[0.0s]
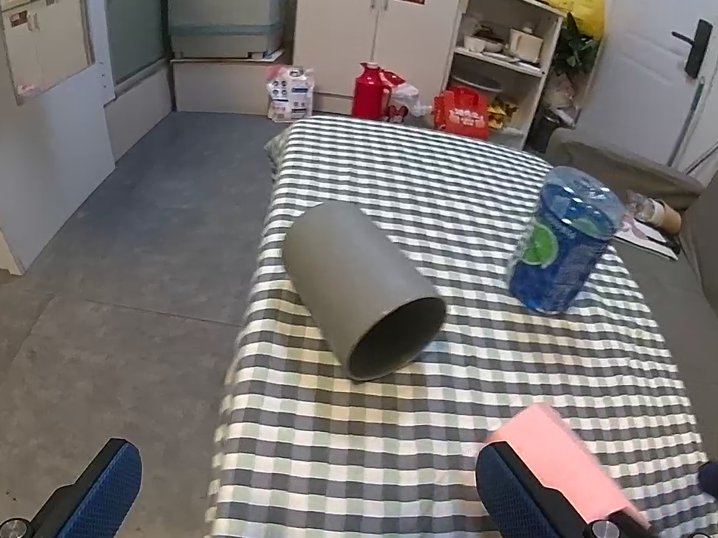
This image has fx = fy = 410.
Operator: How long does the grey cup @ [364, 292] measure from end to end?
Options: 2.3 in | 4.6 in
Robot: 4.6 in
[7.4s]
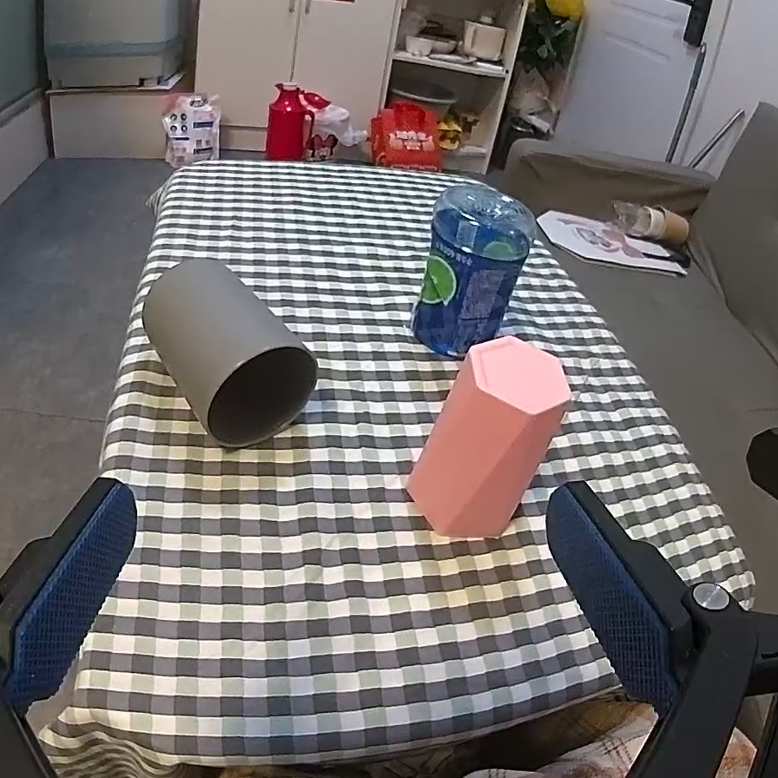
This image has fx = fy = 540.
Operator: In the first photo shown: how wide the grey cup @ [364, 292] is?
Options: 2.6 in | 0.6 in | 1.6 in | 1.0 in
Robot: 2.6 in
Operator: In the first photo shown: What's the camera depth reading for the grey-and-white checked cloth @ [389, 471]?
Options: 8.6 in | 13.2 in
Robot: 8.6 in
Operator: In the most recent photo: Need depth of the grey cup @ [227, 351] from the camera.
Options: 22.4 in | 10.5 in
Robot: 10.5 in
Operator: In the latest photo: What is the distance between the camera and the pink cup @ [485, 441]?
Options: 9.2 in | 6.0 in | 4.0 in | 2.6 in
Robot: 9.2 in
